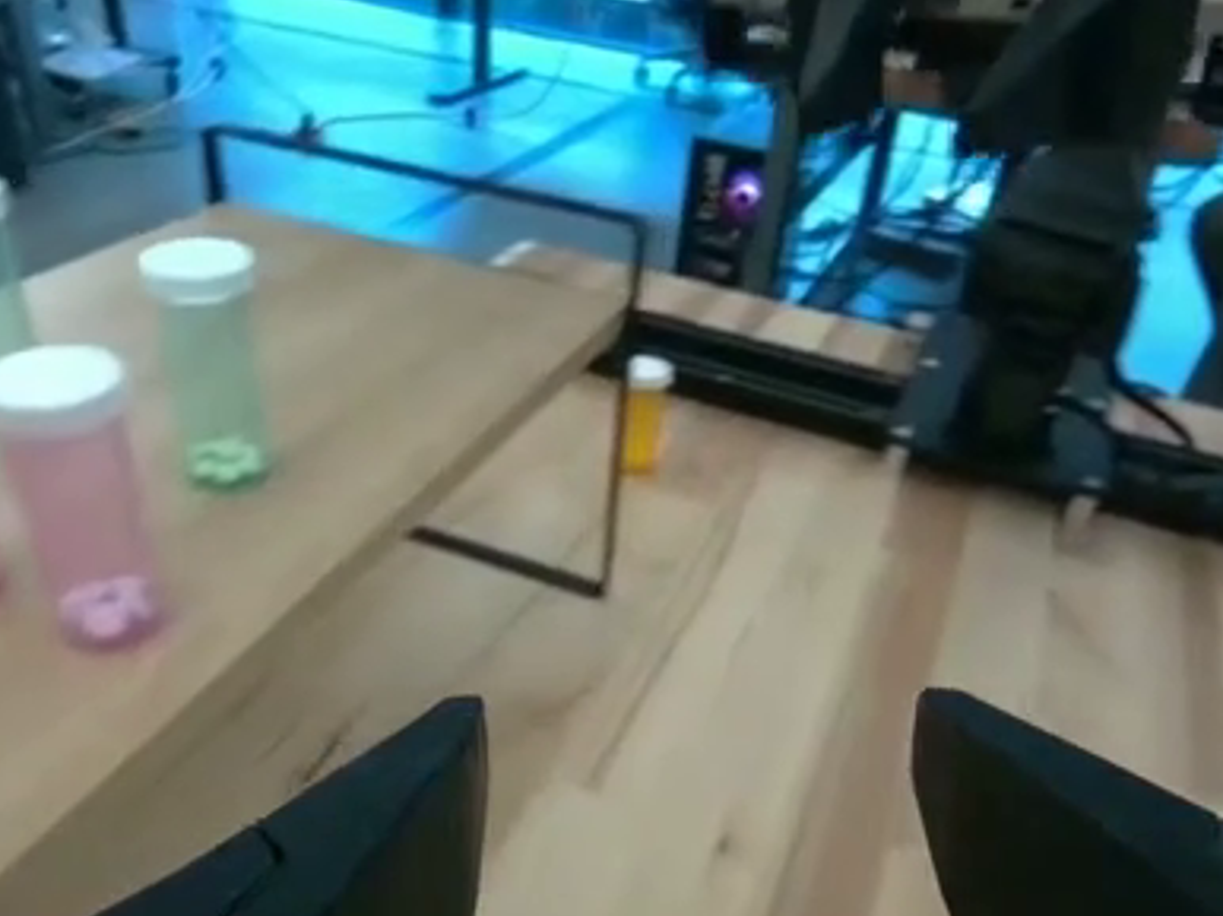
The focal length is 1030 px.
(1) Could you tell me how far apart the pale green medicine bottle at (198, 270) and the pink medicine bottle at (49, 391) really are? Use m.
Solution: ~0.066 m
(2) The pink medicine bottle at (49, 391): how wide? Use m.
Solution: ~0.023 m
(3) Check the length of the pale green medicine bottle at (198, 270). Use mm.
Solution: ~66 mm
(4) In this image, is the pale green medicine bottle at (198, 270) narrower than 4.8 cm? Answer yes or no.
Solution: Yes
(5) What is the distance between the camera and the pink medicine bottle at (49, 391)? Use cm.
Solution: ~19.3 cm
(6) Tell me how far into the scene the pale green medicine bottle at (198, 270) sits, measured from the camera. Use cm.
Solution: ~24.7 cm
